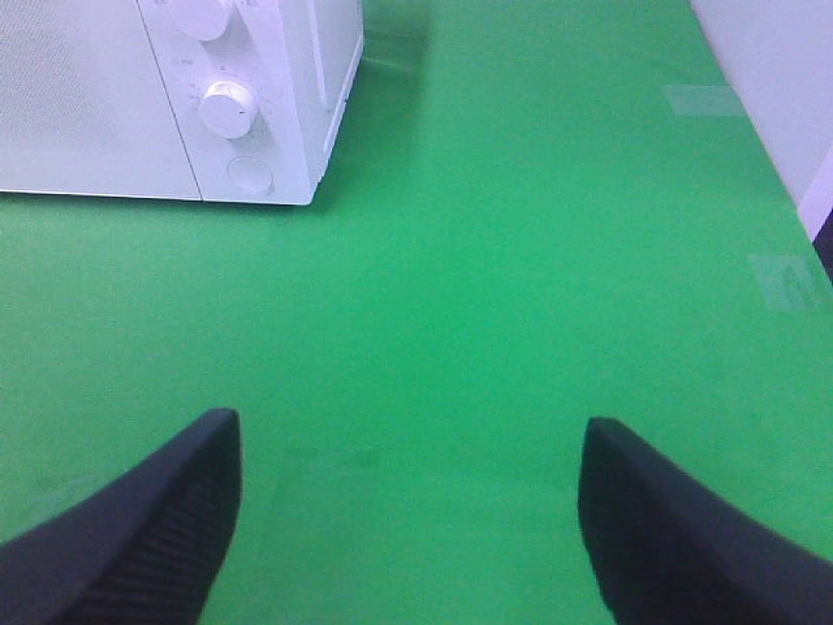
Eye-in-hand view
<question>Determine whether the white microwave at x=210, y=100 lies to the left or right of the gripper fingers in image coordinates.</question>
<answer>left</answer>
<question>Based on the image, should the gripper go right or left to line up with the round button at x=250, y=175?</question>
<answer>left</answer>
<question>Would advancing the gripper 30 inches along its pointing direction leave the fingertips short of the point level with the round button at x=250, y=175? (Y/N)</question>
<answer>N</answer>
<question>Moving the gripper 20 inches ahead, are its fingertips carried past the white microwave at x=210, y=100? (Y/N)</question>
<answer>Y</answer>
